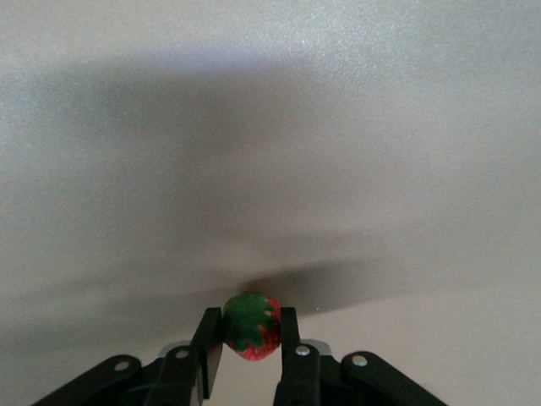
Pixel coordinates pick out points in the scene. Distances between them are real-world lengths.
distance between point (154, 330) and point (145, 78) ... 13 centimetres
point (277, 140) z distance from camera ... 14 centimetres
point (154, 330) depth (from camera) ... 18 centimetres
